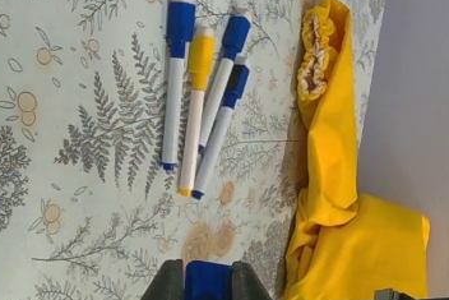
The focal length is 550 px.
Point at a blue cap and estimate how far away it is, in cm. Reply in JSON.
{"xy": [207, 285], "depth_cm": 13.8}
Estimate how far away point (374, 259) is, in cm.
59.7
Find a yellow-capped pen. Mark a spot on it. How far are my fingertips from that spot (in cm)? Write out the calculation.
Where the fingertips would meet: pixel (211, 271), depth ≈ 14.9 cm
Yellow-capped pen: pixel (199, 55), depth ≈ 36.0 cm
Ahead = object depth − fingertip depth = 36.0 − 14.9 = 21.1 cm
Right of the fingertips ≈ -1.1 cm
Down from the fingertips ≈ -11.5 cm
Straight-line distance = √(ahead² + right² + down²) = √(21.1² + (-1.1)² + (-11.5)²) = 24.1 cm
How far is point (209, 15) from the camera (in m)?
0.375
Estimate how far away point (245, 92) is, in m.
0.439
